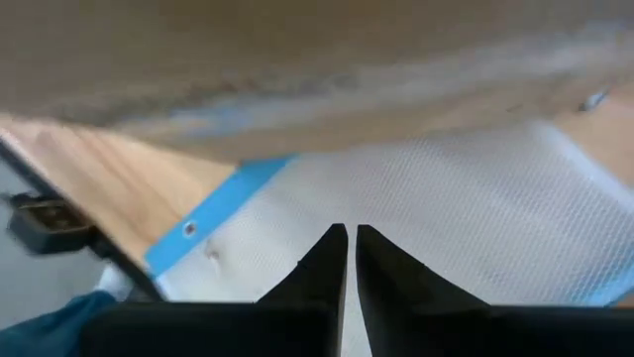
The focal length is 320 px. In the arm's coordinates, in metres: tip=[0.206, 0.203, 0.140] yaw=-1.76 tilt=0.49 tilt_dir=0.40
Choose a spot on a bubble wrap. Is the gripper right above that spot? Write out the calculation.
Bubble wrap: pixel (491, 199)
Where the gripper would land: (386, 211)
Offset right in the picture ≈ 0.077 m
Offset up in the picture ≈ 0.010 m
Picture right, in the arm's axes = (cos(yaw), sin(yaw)) = (cos(-1.76), sin(-1.76)) = (-0.188, -0.982)
Picture up, in the arm's axes = (-sin(yaw), cos(yaw)) = (0.982, -0.188)
Move = offset right × picture right + offset up × picture up = 0.077 × (-0.188, -0.982) + 0.010 × (0.982, -0.188) = (-0.005, -0.077) m
Goal = tip + move = (0.206, 0.203) + (-0.005, -0.077) = (0.201, 0.126) m
Length of the move = √((-0.005)² + (-0.077)²) = 0.077 m
Lined up (within 0.02 m)? 0.077 ≥ 0.02, so no
